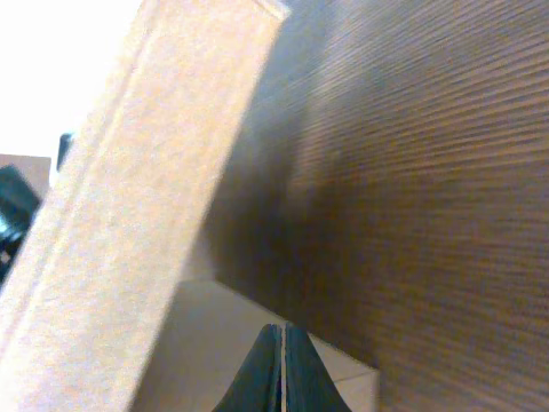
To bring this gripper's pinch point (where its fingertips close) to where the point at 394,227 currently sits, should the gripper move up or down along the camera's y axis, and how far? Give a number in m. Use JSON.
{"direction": "up", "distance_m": 0.026}

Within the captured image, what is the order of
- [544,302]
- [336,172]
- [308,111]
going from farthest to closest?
[308,111], [336,172], [544,302]

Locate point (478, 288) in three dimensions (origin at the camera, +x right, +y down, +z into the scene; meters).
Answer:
(0.063, 0.026, 0.112)

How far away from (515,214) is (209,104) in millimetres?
93

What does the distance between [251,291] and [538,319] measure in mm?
179

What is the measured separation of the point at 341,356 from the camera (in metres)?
0.17

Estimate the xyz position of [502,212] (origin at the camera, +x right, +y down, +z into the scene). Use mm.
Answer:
(67, 2, 106)

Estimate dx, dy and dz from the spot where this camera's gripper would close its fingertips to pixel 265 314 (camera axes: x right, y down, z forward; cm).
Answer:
(-0.8, 3.2, 13.3)

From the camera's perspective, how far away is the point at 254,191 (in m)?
0.25

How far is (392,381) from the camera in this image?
142 mm

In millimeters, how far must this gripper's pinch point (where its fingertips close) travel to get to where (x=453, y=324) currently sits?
62

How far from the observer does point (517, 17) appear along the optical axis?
103 mm

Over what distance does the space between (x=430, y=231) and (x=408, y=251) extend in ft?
0.04

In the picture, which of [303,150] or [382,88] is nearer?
[382,88]

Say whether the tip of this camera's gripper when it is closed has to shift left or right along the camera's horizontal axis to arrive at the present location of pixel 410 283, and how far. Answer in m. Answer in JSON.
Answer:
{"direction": "right", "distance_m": 0.047}

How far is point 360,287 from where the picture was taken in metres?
0.16

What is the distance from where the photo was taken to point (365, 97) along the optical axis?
0.16 metres

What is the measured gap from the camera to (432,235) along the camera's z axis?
0.417 feet

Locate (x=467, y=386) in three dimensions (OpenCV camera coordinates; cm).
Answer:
(6.1, 5.7, 11.5)

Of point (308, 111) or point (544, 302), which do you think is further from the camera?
point (308, 111)

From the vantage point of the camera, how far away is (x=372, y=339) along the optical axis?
0.498 feet

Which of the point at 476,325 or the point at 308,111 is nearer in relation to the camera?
the point at 476,325

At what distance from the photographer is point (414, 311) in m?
0.13

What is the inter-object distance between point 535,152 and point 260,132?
169 mm

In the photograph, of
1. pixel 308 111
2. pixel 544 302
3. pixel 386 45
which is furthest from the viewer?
pixel 308 111

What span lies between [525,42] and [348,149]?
0.08 meters

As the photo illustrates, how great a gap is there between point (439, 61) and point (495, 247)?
6.5 cm
